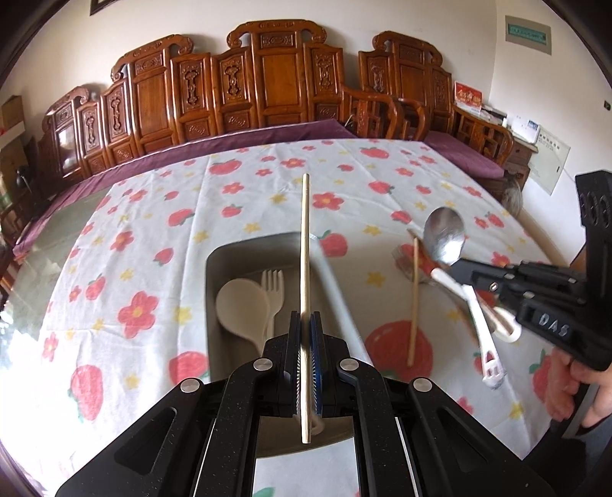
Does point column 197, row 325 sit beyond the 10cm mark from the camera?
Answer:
Yes
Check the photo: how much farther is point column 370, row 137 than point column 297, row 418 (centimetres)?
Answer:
71.1
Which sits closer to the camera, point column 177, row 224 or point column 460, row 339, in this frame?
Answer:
point column 460, row 339
